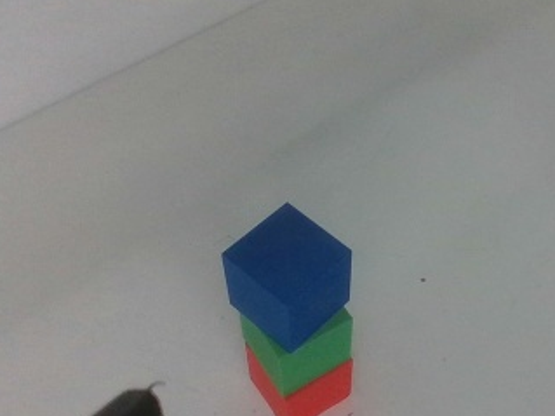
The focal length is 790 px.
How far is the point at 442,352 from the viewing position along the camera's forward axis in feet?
1.782

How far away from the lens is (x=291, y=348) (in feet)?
1.435

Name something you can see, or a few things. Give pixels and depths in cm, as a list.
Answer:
- blue cube (287, 279): 41.5 cm

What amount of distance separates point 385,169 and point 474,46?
174 mm

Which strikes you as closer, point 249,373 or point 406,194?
point 249,373

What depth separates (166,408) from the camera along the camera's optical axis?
1.769ft

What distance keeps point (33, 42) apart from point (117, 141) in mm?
101

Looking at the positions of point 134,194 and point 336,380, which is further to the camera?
point 134,194

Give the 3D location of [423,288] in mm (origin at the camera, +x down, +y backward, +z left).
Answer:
(60, -577, -108)

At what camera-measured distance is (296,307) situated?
0.410m

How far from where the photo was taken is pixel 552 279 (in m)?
0.570

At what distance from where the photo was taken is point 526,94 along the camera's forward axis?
68.8 cm

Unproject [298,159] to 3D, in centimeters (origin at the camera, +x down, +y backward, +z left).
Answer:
(-4.1, -66.6, -1.8)

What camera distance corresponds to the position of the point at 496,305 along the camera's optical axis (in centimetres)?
56.2

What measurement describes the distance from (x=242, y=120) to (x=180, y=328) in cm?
20.6

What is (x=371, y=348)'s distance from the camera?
0.550 m

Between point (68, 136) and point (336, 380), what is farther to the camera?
point (68, 136)

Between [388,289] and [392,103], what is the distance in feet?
0.639
